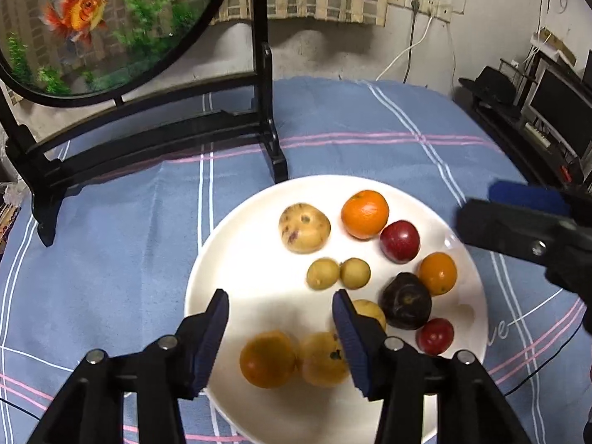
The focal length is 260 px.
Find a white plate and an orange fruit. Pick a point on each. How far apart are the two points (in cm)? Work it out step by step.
White plate: pixel (305, 423), depth: about 14.2 cm
Orange fruit: pixel (365, 213), depth: about 21.3 cm
Difference across the image: about 16.2 cm
Depth difference = 21.3 - 14.2 = 7.1 cm
Total distance = sqrt(difference across the image^2 + depth difference^2) = sqrt(16.2^2 + 7.1^2) = 17.7 cm
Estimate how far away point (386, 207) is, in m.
0.213
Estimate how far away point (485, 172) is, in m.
0.286
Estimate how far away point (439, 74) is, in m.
0.826
